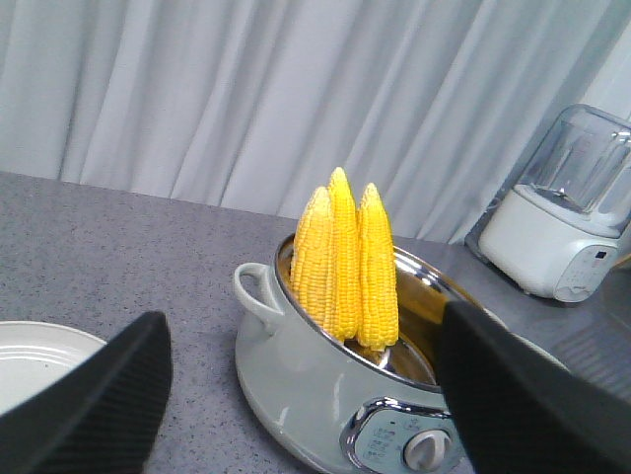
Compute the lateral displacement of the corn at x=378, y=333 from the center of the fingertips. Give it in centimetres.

right by 8.0 cm

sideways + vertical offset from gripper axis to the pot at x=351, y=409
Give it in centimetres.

right by 3.9 cm, then down by 20.4 cm

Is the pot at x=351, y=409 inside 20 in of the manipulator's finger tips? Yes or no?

yes

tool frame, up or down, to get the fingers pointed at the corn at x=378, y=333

down

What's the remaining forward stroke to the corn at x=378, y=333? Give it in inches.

12.3 in

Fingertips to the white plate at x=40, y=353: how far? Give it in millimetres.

380 mm

